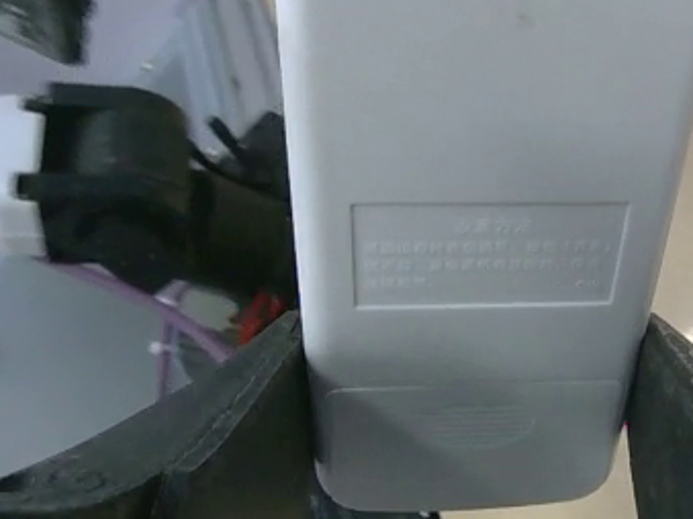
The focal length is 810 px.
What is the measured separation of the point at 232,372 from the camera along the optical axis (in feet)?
0.378

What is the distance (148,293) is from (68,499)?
1.239ft

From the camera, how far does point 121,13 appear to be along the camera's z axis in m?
0.684

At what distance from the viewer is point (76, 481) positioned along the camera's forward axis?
8.0 cm

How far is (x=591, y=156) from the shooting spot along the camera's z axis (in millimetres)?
99

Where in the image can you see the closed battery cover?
(471, 438)

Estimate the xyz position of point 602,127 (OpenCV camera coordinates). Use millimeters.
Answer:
(32, -17, 97)

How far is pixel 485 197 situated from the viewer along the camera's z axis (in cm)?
10.4

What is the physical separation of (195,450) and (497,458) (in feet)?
0.199

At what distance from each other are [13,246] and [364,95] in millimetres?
343

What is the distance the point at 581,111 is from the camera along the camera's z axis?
0.096m

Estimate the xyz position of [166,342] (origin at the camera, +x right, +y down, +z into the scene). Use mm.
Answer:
(-116, 54, 560)

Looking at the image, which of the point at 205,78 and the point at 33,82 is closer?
the point at 205,78

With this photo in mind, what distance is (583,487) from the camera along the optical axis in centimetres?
13.5

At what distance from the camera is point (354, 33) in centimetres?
9.3

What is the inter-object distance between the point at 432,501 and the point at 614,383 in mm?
38

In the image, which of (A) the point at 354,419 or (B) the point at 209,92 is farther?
(B) the point at 209,92

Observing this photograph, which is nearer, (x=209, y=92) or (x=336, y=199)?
(x=336, y=199)
